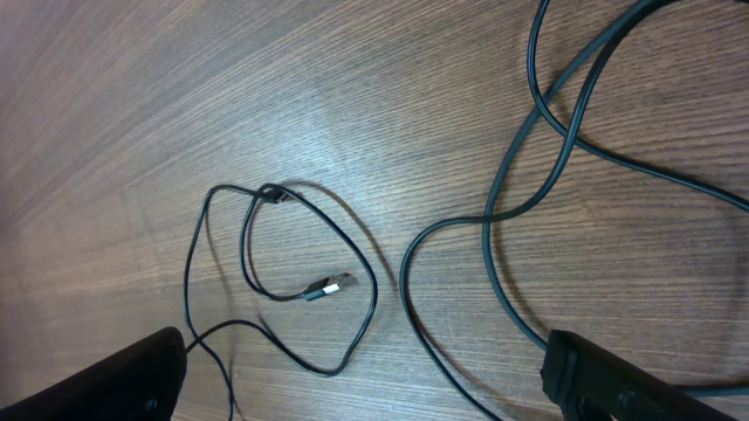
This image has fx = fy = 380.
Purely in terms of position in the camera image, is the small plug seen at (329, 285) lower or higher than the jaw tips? Higher.
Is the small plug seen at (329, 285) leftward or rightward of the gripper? Left.
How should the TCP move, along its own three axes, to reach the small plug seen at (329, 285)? Left: 1.1 inches; down: 3.1 inches; forward: 5.3 inches.
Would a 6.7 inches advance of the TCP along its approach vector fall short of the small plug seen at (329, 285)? No.
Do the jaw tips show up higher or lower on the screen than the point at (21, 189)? Lower.
